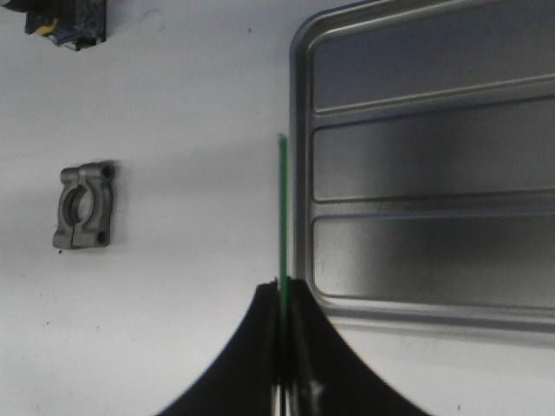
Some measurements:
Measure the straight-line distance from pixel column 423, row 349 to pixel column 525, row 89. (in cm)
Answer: 11.6
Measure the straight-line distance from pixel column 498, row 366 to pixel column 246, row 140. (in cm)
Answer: 15.8
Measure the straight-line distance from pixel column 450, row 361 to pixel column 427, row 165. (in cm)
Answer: 8.3
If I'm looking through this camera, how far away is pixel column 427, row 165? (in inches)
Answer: 7.5
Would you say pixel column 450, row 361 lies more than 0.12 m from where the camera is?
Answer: Yes.
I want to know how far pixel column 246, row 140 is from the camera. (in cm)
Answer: 23.7
